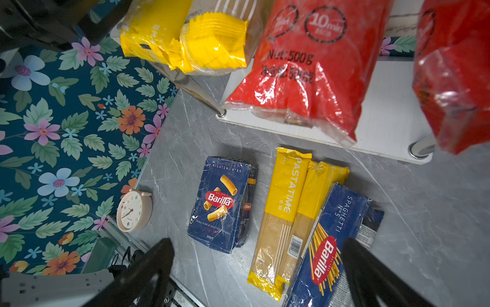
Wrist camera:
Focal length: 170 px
For the yellow Pastatime bag at (291,161) to line up with the gripper, a person would need to move it in this view to the left.
Toward the dark blue Barilla rigatoni carton at (218,224), the yellow Pastatime bag at (291,161) must move in the image in this vertical direction: down.
The gripper lines up with the dark blue Barilla rigatoni carton at (218,224) by moving to the left.
